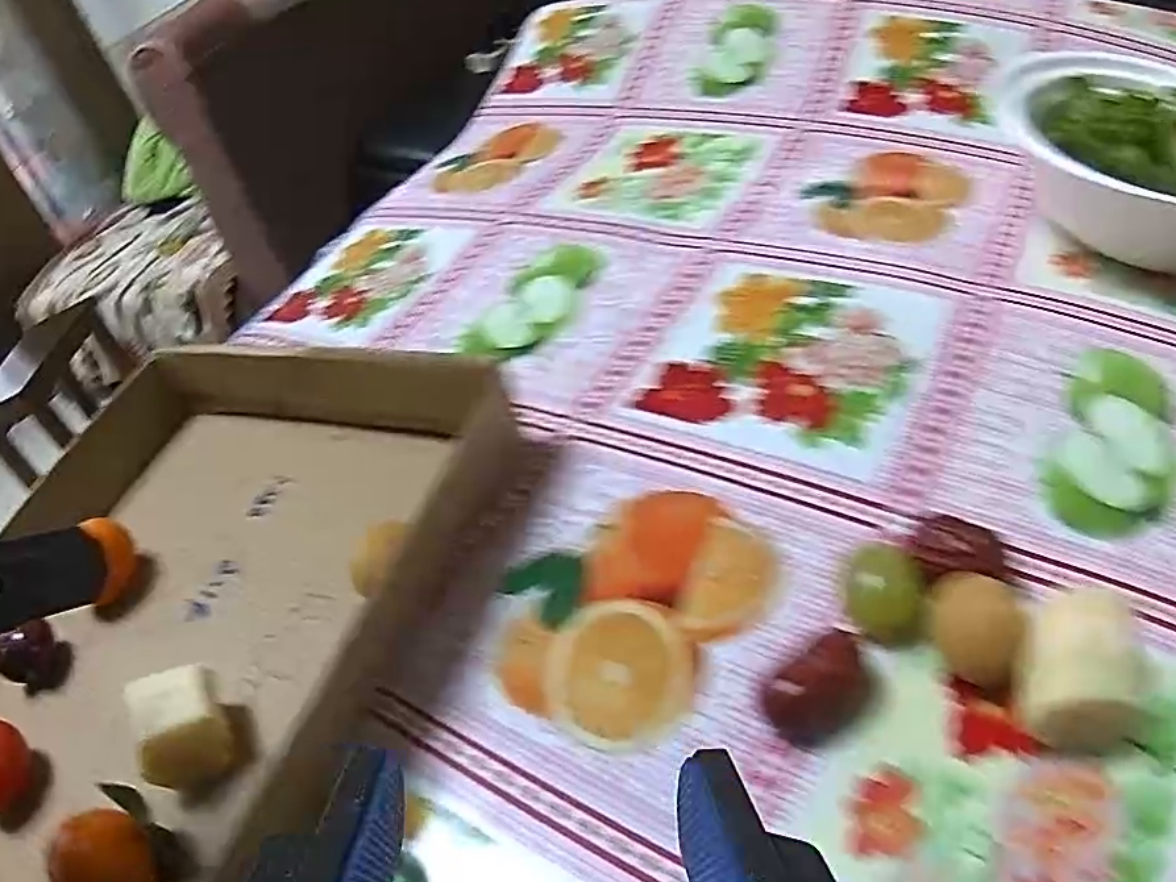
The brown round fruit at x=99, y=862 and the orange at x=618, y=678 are 0.16 m apart.
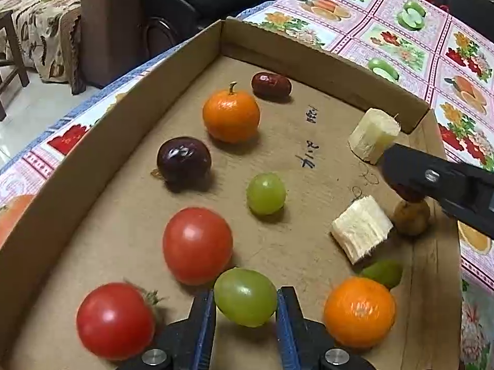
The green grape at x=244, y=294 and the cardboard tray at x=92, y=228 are 0.09 m apart.
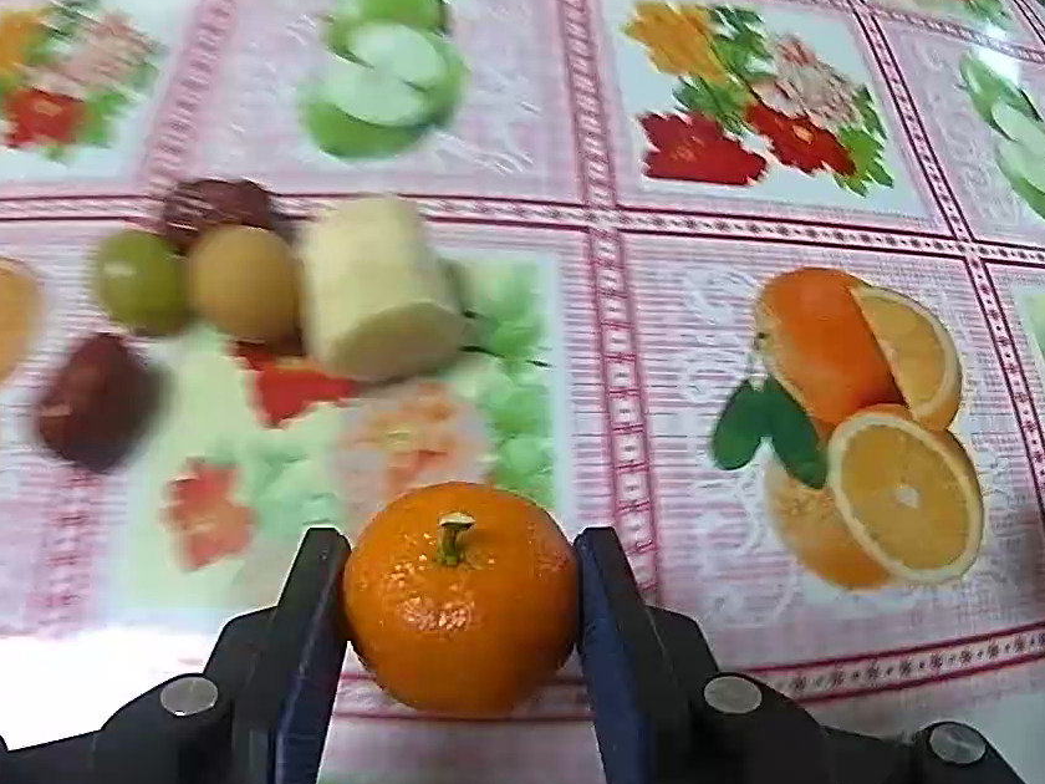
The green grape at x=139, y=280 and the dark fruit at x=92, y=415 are 0.03 m apart.
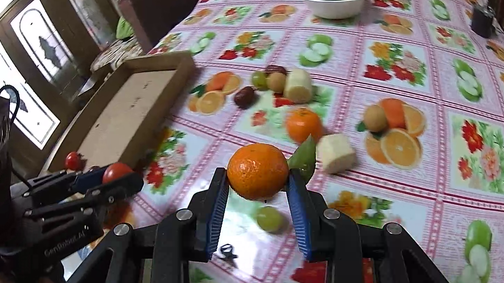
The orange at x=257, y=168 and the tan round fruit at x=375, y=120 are 0.15 m apart.
